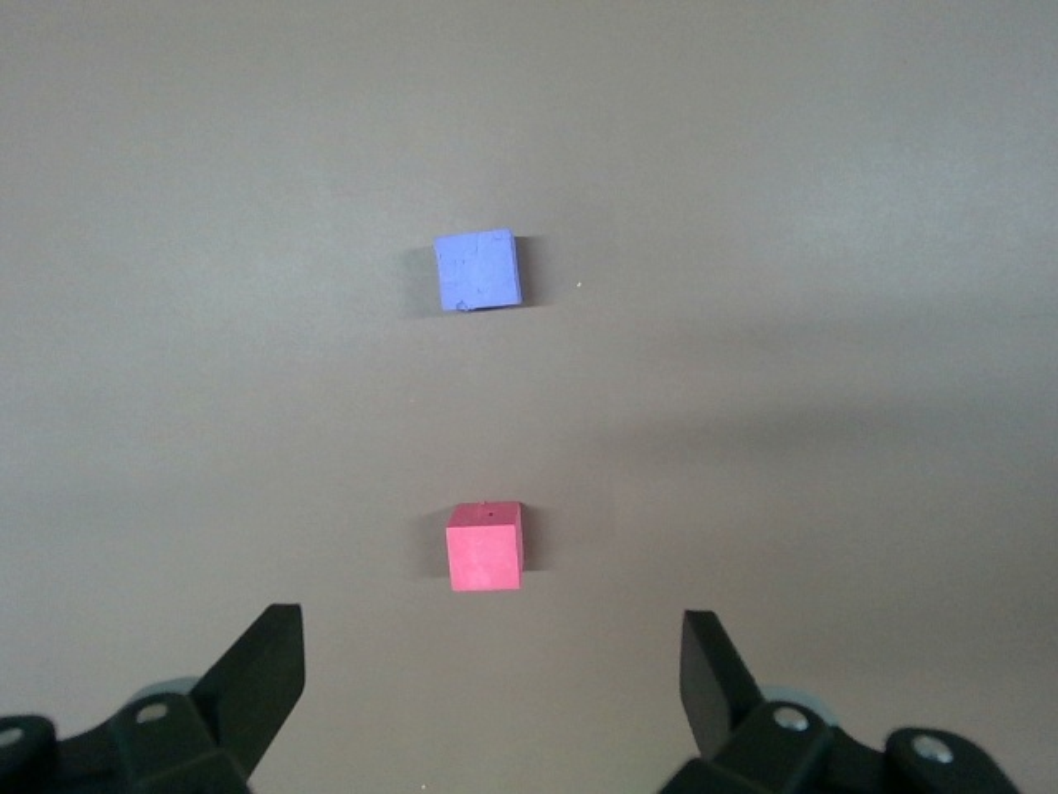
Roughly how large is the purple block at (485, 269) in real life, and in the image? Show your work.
Real span ≈ 6.2 cm
Endpoints: (440, 275), (517, 265)
Apparent span = sqrt((517 - 440)^2 + (275 - 265)^2) = 78 px
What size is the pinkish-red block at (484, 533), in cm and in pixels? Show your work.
Real span ≈ 7.6 cm
Endpoints: (484, 503), (484, 589)
Apparent span = 589 - 503 = 86 px
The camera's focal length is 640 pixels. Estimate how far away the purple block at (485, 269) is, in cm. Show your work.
Depth = focal length * real span / apparent span = 640 * 6.2 / 78 = 50.9 cm
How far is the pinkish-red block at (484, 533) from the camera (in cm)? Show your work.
Depth = focal length * real span / apparent span = 640 * 7.6 / 86 = 56.6 cm
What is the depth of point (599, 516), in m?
0.602
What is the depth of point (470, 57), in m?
0.534
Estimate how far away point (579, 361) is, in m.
0.576
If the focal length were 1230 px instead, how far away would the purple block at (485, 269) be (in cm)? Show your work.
Depth = focal length * real span / apparent span = 1230 * 6.2 / 78 = 97.8 cm
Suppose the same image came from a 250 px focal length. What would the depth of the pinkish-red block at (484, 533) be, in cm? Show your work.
Depth = focal length * real span / apparent span = 250 * 7.6 / 86 = 22.1 cm
